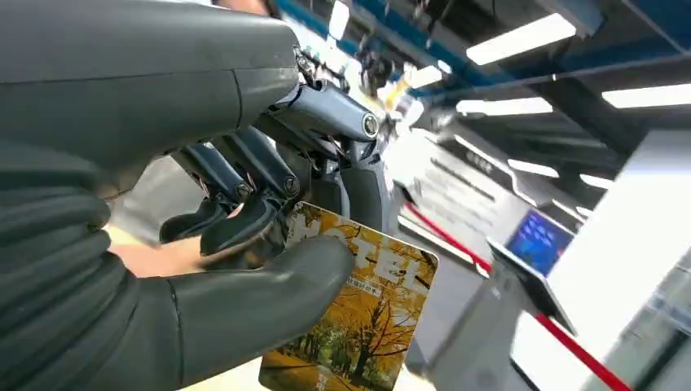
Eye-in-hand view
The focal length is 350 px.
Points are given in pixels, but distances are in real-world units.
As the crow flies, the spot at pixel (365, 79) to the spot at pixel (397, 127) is 33 cm.
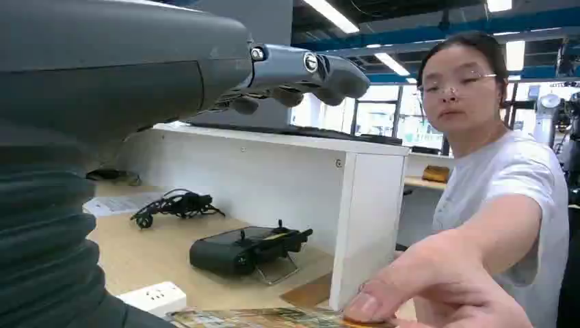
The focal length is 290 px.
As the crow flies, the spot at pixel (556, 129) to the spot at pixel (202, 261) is 180 cm.
